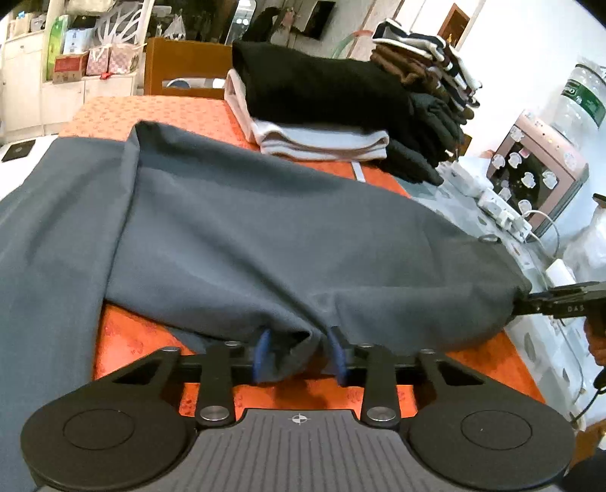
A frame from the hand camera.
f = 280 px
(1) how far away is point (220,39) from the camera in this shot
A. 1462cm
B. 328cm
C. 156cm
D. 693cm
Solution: B. 328cm
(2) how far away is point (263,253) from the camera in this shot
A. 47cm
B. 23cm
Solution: B. 23cm
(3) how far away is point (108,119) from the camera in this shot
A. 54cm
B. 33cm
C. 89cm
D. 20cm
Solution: B. 33cm
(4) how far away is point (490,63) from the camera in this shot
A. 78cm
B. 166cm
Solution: A. 78cm
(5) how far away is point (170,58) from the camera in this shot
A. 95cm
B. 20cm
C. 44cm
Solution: C. 44cm
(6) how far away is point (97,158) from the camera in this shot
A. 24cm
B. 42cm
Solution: A. 24cm
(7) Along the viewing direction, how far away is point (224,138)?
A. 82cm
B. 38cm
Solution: B. 38cm
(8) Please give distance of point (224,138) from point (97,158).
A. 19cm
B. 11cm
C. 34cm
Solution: A. 19cm
